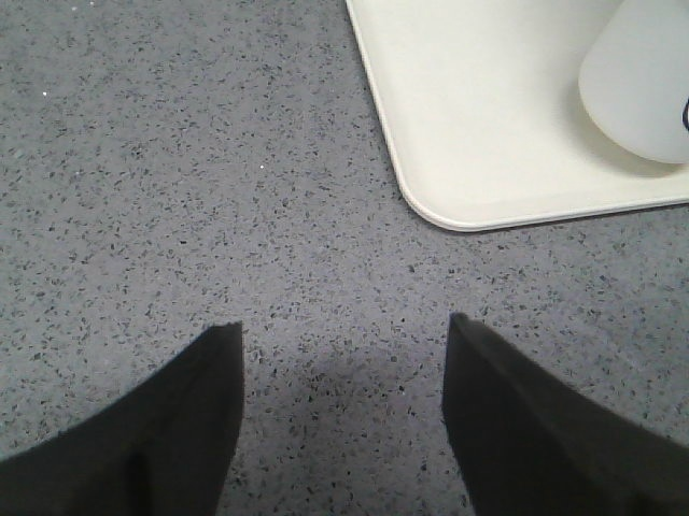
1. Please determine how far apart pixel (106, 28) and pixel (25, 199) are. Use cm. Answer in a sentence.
The 3D distance between pixel (106, 28) and pixel (25, 199) comes to 12.9 cm.
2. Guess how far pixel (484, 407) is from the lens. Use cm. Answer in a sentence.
Pixel (484, 407) appears at a camera distance of 9.7 cm.
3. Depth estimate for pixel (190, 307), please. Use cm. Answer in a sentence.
The camera sees pixel (190, 307) at a depth of 24.7 cm.
